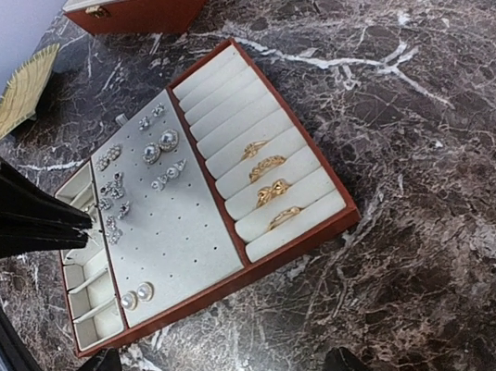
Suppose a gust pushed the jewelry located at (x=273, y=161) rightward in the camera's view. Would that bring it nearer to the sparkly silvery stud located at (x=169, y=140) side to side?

no

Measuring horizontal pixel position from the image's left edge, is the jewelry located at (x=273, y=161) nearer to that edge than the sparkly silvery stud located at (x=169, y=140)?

no

